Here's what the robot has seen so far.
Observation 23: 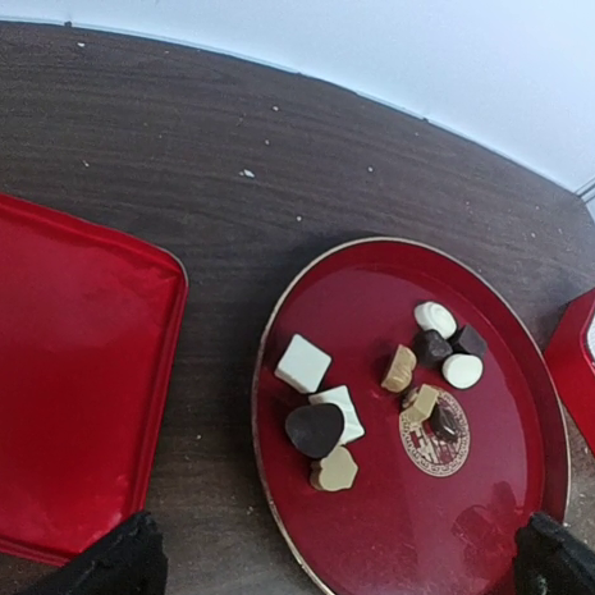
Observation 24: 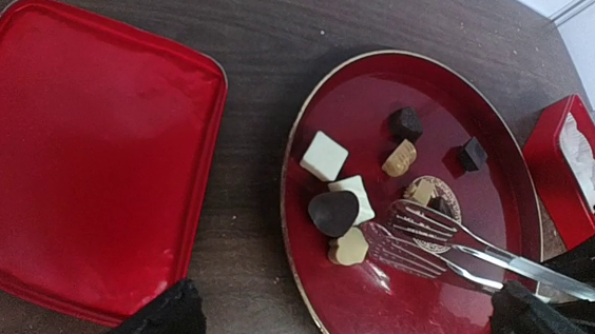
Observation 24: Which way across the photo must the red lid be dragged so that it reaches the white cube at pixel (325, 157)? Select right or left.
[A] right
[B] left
A
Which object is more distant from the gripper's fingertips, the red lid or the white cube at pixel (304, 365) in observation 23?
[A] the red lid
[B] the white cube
A
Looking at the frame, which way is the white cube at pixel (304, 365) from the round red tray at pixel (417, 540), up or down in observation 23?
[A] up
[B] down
A
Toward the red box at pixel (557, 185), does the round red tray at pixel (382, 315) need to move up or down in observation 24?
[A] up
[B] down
A
